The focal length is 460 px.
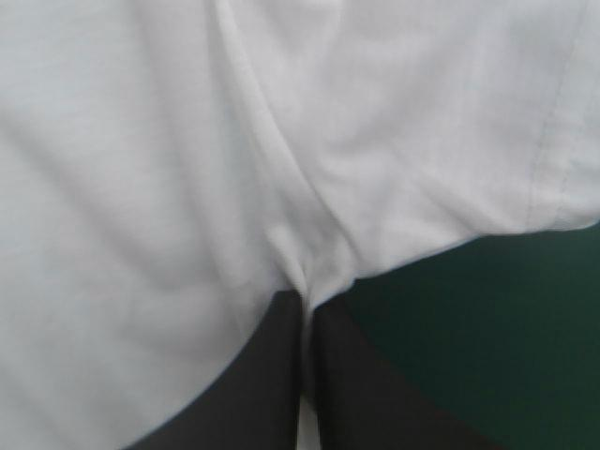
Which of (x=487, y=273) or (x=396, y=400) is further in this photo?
(x=487, y=273)

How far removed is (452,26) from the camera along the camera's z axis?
0.381 feet

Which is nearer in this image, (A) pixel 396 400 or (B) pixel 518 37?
(A) pixel 396 400

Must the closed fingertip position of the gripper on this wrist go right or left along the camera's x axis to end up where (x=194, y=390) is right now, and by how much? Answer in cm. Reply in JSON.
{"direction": "left", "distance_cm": 3.3}

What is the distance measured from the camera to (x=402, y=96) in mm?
119

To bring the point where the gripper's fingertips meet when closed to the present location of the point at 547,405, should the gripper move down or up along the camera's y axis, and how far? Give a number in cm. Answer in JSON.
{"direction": "down", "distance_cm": 3.2}

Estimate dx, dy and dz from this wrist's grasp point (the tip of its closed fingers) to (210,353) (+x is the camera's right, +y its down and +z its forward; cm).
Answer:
(-2.7, 1.2, 1.4)

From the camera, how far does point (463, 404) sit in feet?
0.489

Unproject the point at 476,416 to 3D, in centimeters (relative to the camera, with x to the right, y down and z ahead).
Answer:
(5.7, 6.8, 15.0)

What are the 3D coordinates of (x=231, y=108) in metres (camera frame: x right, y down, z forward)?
(-0.018, -0.024, 0.119)

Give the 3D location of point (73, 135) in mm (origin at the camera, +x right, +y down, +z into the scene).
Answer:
(-58, -18, 121)

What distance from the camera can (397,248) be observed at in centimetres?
12.7

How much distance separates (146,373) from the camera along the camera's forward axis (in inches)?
5.43

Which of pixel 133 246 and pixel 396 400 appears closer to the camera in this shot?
pixel 396 400

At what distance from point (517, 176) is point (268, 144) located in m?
0.067

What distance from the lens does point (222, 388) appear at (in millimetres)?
76

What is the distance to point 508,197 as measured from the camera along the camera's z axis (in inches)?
4.91

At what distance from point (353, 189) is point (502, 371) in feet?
0.256

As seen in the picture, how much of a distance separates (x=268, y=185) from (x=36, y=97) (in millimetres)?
63

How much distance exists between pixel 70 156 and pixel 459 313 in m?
0.120

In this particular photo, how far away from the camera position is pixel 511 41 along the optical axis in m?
0.119

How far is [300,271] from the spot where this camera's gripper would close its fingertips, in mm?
14

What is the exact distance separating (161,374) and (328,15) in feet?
0.363

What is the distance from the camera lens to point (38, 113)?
12.0 cm

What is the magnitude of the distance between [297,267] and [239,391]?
52 millimetres
